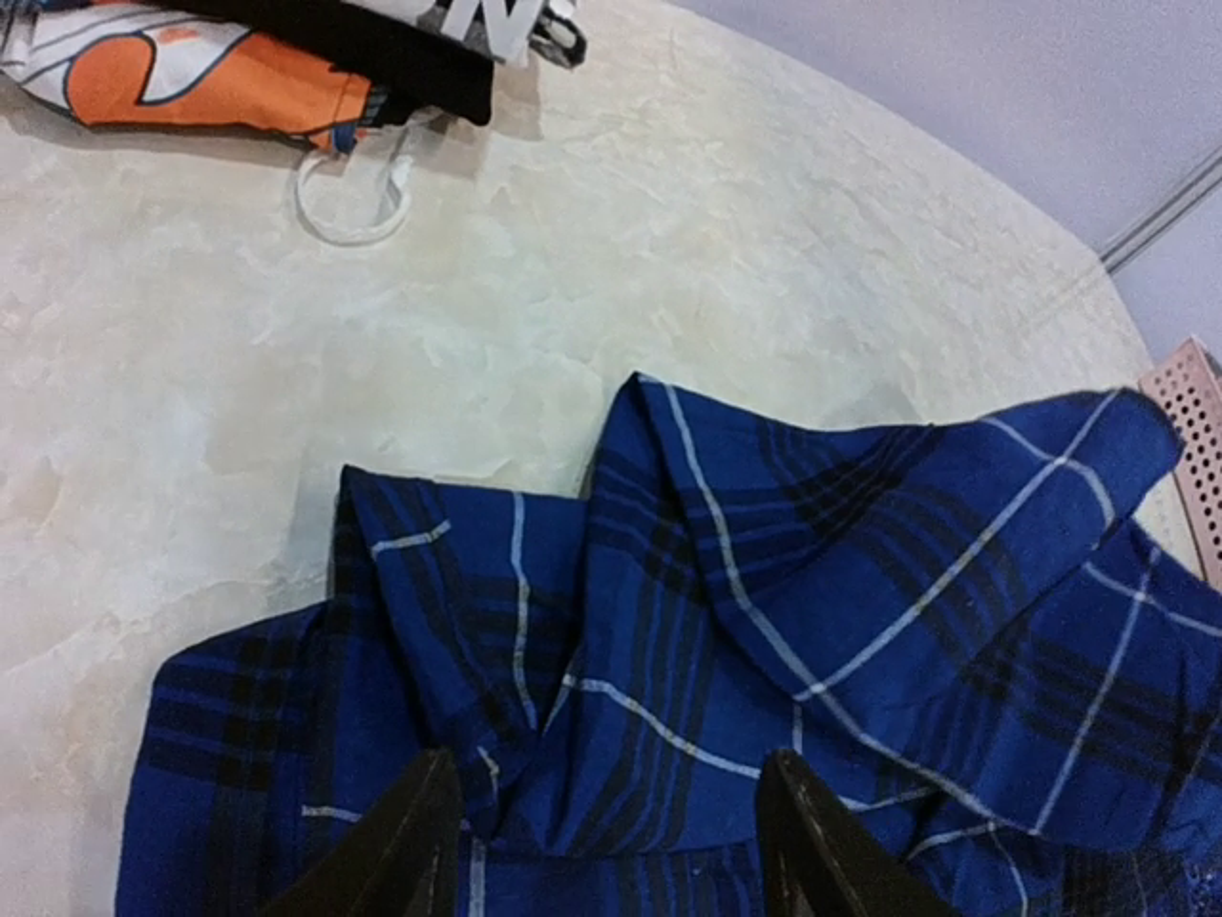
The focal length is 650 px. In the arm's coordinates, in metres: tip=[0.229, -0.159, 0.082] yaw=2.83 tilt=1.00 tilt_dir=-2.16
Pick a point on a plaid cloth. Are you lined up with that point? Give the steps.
Plaid cloth: at (936, 610)
Going straight down, the gripper lands at: (513, 781)
Offset right in the picture: about 0.117 m
Offset up in the picture: about 0.044 m
Picture right, in the arm's axes = (cos(yaw), sin(yaw)) = (cos(2.83), sin(2.83)) = (-0.952, 0.307)
Picture up, in the arm's axes = (-sin(yaw), cos(yaw)) = (-0.307, -0.952)
Move = offset right * picture right + offset up * picture up = 0.117 * (-0.952, 0.307) + 0.044 * (-0.307, -0.952) = (-0.125, -0.006) m
Target = tip + move = (0.229, -0.159) + (-0.125, -0.006) = (0.104, -0.165) m
Distance to move = sqrt((-0.125)^2 + (-0.006)^2) = 0.125 m
Lined up (within 0.02 m)? 0.125 >= 0.02, so no
